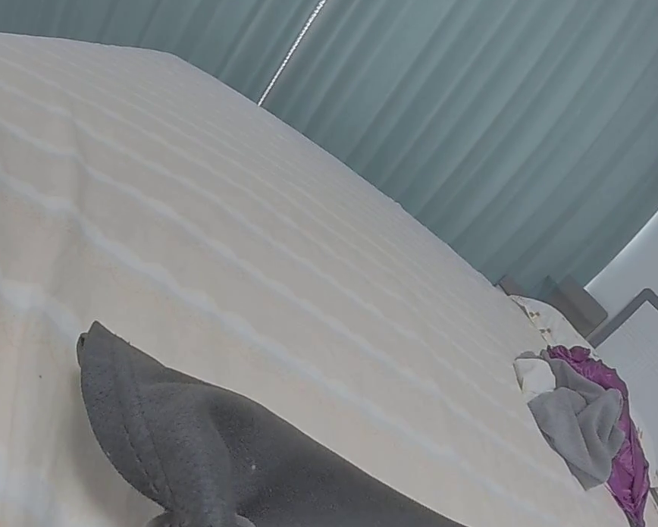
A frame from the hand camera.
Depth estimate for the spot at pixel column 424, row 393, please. Estimated at 13.7 inches.
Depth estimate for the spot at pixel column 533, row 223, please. Estimated at 69.6 inches.
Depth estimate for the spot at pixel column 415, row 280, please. Estimated at 25.6 inches.
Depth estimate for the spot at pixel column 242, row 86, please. Estimated at 58.4 inches.
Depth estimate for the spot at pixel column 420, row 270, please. Estimated at 29.3 inches.
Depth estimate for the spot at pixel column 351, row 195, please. Estimated at 35.3 inches.
